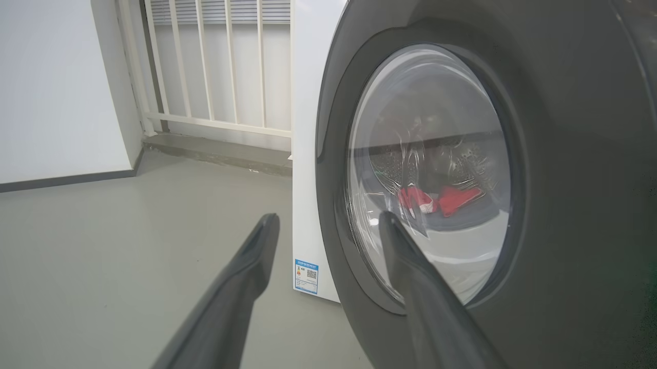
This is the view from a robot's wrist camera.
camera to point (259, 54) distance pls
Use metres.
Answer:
~1.037 m
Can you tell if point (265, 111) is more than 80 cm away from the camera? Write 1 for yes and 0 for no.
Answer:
1
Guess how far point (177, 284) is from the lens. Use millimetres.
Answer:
~712 mm
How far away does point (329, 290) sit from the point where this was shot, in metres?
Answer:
~0.643 m
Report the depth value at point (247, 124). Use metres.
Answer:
~1.248 m
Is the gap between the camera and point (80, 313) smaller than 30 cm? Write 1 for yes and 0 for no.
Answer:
0
